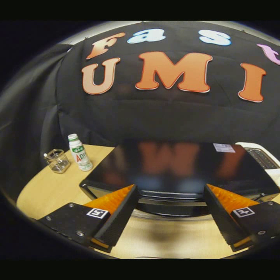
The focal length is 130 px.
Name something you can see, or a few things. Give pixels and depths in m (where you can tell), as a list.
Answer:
- wooden worktop (47, 194)
- glass jar (56, 160)
- toaster oven (179, 171): 0.228 m
- white appliance (263, 158): 0.301 m

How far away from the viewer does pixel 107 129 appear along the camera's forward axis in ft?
3.193

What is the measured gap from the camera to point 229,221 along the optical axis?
5.8 cm

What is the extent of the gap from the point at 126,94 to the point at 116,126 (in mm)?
276

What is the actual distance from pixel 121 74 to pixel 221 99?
0.673 meters

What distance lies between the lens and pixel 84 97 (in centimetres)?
92.8

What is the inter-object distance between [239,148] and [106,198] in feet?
1.213

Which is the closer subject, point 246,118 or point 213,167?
point 213,167

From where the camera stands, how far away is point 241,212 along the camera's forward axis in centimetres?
5.7

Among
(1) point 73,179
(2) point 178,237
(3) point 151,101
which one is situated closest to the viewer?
(2) point 178,237

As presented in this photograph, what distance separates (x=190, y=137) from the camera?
78.2 centimetres

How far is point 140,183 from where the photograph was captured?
0.673ft

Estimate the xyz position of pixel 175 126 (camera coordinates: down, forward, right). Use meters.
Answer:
(-0.103, 0.784, 0.226)

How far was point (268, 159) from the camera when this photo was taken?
11.17 inches

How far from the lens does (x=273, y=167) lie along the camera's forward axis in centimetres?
23.2

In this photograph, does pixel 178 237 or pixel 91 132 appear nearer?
pixel 178 237

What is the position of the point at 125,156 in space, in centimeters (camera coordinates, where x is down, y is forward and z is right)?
(4.5, 29.6, -3.4)

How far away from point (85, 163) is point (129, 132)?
456 millimetres
